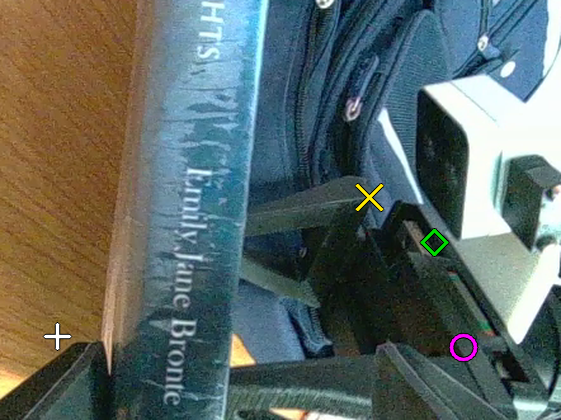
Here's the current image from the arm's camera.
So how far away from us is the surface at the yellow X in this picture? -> 20.9cm.
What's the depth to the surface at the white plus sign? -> 18.6cm.
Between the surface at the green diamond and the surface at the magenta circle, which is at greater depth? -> The surface at the green diamond.
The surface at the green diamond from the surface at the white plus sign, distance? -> 15.0cm.
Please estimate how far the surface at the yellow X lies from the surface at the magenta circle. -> 7.4cm.
